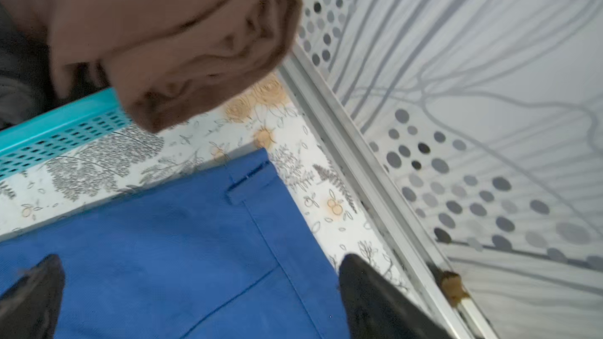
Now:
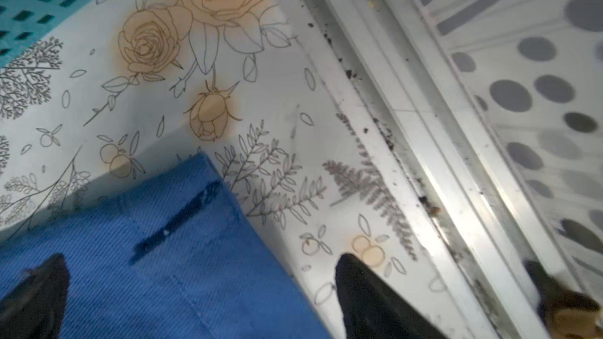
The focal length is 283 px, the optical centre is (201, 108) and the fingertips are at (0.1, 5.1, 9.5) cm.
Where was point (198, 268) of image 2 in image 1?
[258, 200]
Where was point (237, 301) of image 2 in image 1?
[277, 222]
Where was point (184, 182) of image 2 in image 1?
[255, 157]
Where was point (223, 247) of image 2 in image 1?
[271, 190]
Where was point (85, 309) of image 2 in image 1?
[198, 220]
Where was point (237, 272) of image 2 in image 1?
[277, 206]
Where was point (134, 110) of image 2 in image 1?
[228, 133]
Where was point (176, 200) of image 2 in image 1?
[251, 165]
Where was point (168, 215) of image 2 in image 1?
[247, 171]
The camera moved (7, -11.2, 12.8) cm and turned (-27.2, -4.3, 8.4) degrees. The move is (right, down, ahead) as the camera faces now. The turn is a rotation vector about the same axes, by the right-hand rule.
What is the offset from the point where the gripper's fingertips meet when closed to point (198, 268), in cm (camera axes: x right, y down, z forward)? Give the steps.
In image 1: (258, 200)
Lens distortion: small
Without the rotation = (258, 200) rotated by (27.2, 4.3, -8.4) degrees = (282, 52)
Shift in y = 52 - 268 = -216 px
Pixels from centre = 52 - 108 = -56 px
Depth = (focal length × move down - pixels from centre × move ahead) / shift = (283 × (-11.2) - (-56) × 12.8) / (-216) = (-3169.6 - (-716.8)) / (-216) = -2452.8 / (-216) = 11.4 cm
Right of the camera ≈ -0.1 cm
Down from the camera ≈ 6.1 cm
From the fingertips = (right, down, depth) - fingertips = (-0.1, 6.1, 11.4) - (0.1, 5.1, 9.5) = (-0.2, 1.0, 1.9) cm
Would the fingertips close on that exact spot? maybe
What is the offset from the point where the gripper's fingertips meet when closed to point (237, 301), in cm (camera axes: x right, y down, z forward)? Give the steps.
In image 1: (277, 222)
Lens distortion: small
Without the rotation = (277, 222) rotated by (27.2, 4.3, -8.4) degrees = (301, 70)
Shift in y = 70 - 301 = -231 px
Pixels from centre = 70 - 108 = -38 px
Depth = (focal length × move down - pixels from centre × move ahead) / shift = (283 × (-11.2) - (-38) × 12.8) / (-231) = (-3169.6 - (-486.4)) / (-231) = -2683.2 / (-231) = 11.6 cm
Right of the camera ≈ 1.5 cm
Down from the camera ≈ 7.4 cm
From the fingertips = (right, down, depth) - fingertips = (1.5, 7.4, 11.6) - (0.1, 5.1, 9.5) = (1.4, 2.3, 2.1) cm
Would the fingertips close on that exact spot? no
